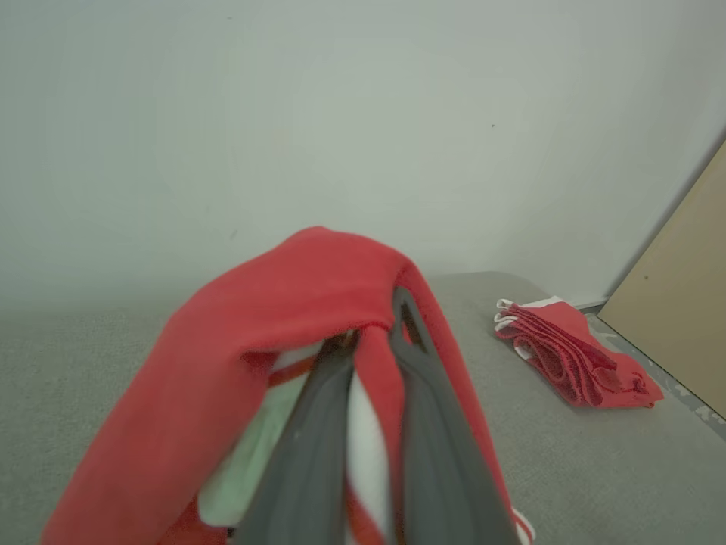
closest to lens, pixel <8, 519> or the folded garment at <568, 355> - Pixel <8, 519>.
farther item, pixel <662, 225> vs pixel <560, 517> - Pixel <662, 225>.
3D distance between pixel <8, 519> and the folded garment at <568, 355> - 44.9cm.
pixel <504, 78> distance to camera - 55.6cm.
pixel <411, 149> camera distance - 55.5cm.
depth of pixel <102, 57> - 33.9cm.
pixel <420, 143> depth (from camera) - 55.6cm.
